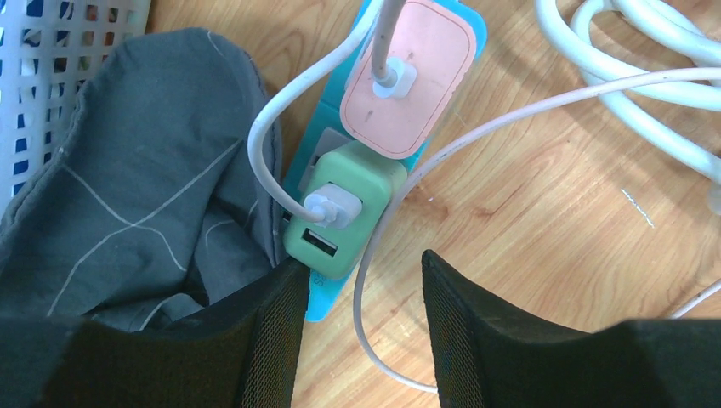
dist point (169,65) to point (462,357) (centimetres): 16.3
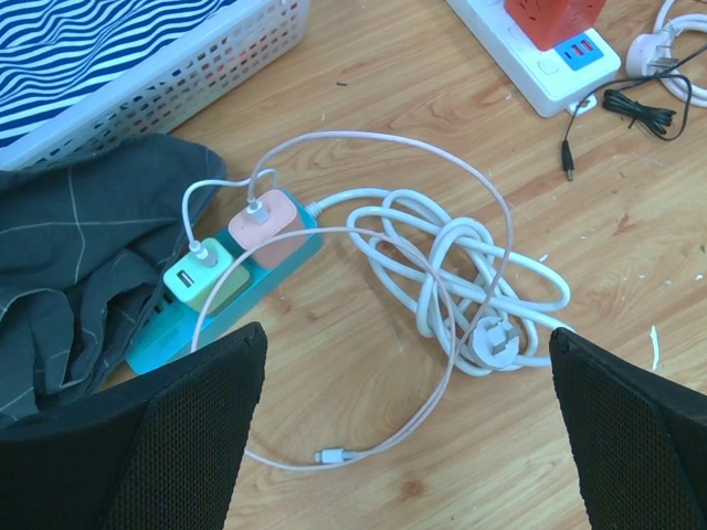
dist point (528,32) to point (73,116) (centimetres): 34.3
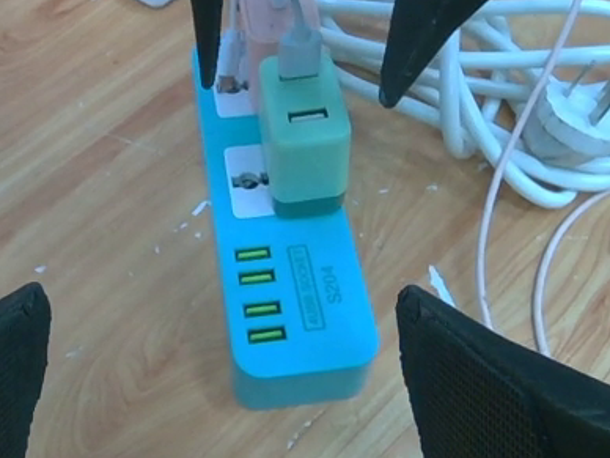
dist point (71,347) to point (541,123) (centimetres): 19.9
